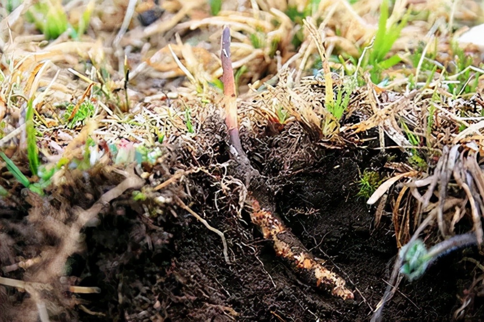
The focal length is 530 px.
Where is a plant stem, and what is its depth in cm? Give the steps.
Position in the image: (451, 245)
Edge pixels: (426, 256), (475, 235)
Size in the image = √((475 − 426)² + (256 − 235)²) = 53 px
Actual size ≈ 1.5 cm
Distance from the camera = focal length × actual size / size in the image = 530 × 1.5 / 53 = 15.0 cm
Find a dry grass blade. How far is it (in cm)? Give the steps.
Position in the image: (387, 186)
Edge pixels: (366, 201), (415, 171)
Size in the image = √((415 − 366)² + (201 − 171)²) = 57 px
Actual size ≈ 1.7 cm
Distance from the camera = focal length × actual size / size in the image = 530 × 1.7 / 57 = 15.8 cm
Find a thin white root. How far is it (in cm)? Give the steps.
Position in the image: (207, 226)
Edge pixels: (177, 197), (230, 264)
Size in the image = √((230 − 177)² + (264 − 197)²) = 85 px
Actual size ≈ 2.4 cm
Distance from the camera = focal length × actual size / size in the image = 530 × 2.4 / 85 = 15.0 cm
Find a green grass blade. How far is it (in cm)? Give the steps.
Position in the image: (31, 138)
Edge pixels: (29, 100), (34, 174)
Size in the image = √((34 − 29)² + (174 − 100)²) = 74 px
Actual size ≈ 2.1 cm
Distance from the camera = focal length × actual size / size in the image = 530 × 2.1 / 74 = 15.0 cm
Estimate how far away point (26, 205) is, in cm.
14.8
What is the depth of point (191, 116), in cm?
17.1
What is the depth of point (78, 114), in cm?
18.0
